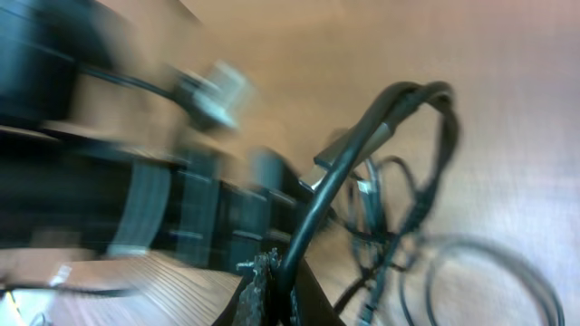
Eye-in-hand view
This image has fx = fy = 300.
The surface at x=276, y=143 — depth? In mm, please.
519 mm
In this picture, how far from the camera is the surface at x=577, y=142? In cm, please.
29.9 cm
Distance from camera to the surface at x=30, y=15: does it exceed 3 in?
yes
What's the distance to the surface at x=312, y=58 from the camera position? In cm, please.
55.5 cm
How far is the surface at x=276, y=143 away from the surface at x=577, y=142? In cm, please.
38.5 cm
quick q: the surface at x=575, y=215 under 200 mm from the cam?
no
